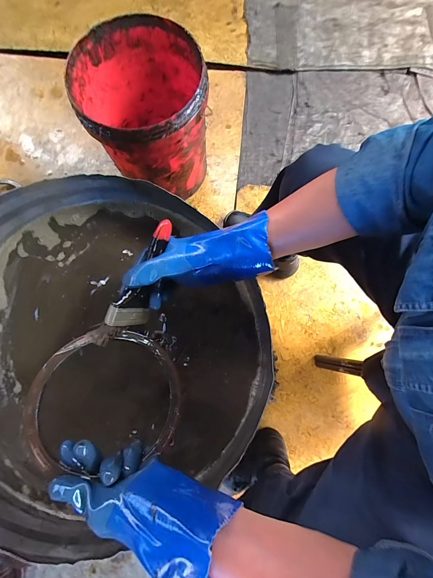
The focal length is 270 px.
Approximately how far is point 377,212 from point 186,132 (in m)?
0.474

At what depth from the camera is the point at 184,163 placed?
0.696 meters

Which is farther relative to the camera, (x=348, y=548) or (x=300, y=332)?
(x=300, y=332)

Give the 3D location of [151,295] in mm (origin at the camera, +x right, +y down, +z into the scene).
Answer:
(-98, 10, 409)

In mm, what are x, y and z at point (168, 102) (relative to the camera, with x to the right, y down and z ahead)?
(-137, -534, 777)

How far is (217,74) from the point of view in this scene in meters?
0.884

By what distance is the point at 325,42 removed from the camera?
862mm

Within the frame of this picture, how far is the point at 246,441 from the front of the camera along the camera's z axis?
39.1 cm

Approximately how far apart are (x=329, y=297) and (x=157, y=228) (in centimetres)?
60.8

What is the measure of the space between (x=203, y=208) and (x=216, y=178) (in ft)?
0.370

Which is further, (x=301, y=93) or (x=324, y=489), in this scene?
(x=301, y=93)

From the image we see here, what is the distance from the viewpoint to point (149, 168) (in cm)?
66.5

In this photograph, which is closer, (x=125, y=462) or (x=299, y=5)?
(x=125, y=462)

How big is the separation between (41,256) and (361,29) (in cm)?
116.8

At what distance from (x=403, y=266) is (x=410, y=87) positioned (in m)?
0.858

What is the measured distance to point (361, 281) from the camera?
0.442m

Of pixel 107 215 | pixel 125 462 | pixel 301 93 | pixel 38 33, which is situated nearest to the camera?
pixel 125 462

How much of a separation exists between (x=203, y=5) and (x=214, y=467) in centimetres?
131.6

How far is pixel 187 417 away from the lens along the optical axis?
19.96 inches

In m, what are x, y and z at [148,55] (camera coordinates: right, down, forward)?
(-0.169, -0.583, 0.677)

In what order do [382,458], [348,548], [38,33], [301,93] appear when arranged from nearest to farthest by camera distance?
[348,548], [382,458], [301,93], [38,33]

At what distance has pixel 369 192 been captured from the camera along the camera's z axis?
285 mm

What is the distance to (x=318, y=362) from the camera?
744mm
